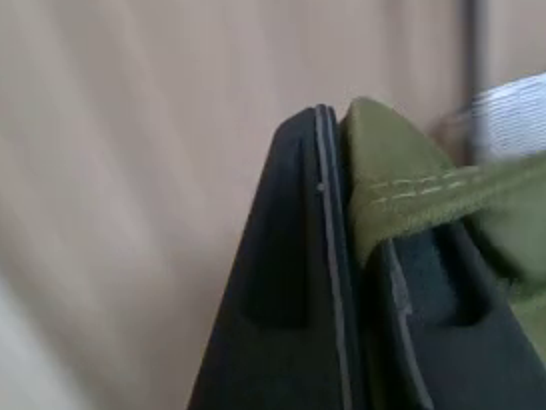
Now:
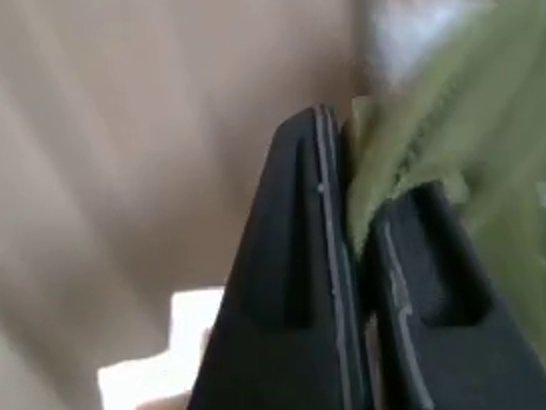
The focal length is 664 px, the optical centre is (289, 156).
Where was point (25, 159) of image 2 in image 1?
[114, 205]
